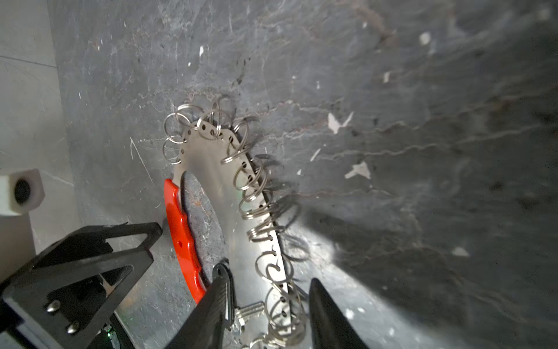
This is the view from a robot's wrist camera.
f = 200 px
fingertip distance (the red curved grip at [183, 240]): 0.121 meters
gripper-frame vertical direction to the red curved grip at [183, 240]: down
